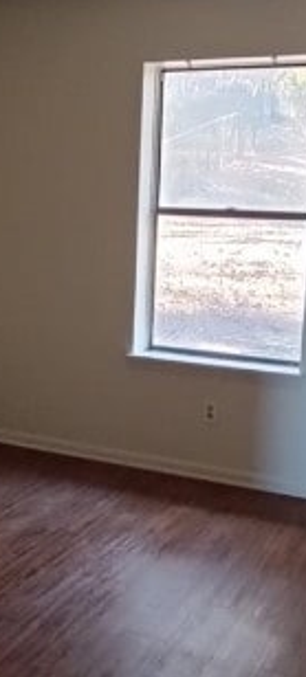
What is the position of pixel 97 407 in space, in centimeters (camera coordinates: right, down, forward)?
(-32, 40, 443)

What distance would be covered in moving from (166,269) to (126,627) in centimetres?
223

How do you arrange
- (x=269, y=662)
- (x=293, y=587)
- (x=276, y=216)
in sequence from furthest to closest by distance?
(x=276, y=216), (x=293, y=587), (x=269, y=662)

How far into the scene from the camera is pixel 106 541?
10.8ft

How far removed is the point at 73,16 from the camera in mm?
4248

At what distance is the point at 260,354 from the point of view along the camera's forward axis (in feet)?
13.6

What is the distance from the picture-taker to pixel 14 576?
9.67 feet

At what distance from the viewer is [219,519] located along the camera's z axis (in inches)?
142

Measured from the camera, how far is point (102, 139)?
4.25 m

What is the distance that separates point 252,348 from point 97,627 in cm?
197

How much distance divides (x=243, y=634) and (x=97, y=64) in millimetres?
3052

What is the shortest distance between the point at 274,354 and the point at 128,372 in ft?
2.70

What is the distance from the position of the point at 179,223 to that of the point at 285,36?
1095 millimetres

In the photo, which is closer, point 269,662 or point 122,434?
point 269,662

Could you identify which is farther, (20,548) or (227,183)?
(227,183)

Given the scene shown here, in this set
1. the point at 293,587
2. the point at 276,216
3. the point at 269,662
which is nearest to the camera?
the point at 269,662

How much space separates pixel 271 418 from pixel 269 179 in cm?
126

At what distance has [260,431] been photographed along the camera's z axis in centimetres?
404

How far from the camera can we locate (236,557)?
3.21m

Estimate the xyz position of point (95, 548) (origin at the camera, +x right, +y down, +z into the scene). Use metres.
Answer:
(-0.24, 0.89, 3.23)

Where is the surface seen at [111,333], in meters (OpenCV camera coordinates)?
(-0.24, -0.03, 4.36)

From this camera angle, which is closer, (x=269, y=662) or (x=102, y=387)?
(x=269, y=662)

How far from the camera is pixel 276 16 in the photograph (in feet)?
12.5
